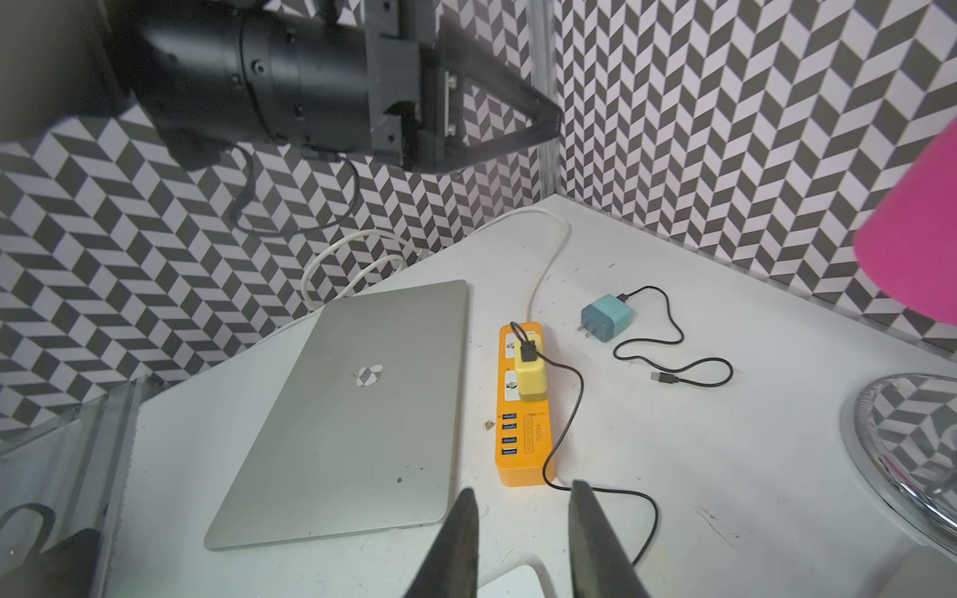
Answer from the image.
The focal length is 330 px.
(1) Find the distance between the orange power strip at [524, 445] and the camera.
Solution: I'd estimate 29.0 centimetres.
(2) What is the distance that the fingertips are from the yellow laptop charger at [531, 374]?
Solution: I estimate 22.7 centimetres.
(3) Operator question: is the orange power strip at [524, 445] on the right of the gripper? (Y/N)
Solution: Y
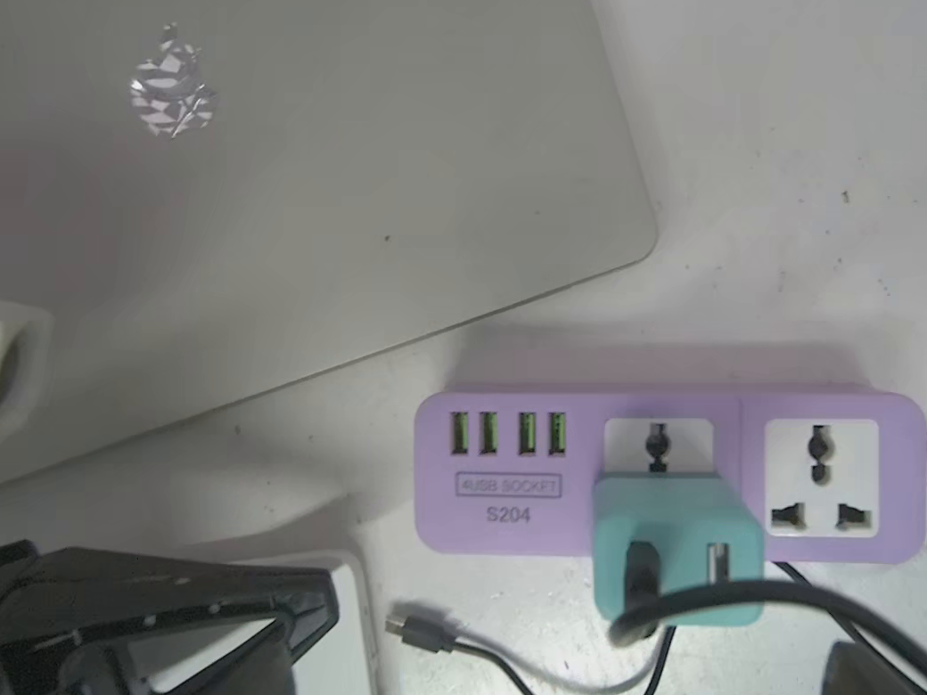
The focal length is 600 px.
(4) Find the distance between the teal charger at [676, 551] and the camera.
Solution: I'd estimate 13.5 centimetres.
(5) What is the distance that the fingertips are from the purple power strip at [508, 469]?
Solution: I estimate 8.8 centimetres.
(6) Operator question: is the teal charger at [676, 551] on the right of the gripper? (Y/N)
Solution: Y
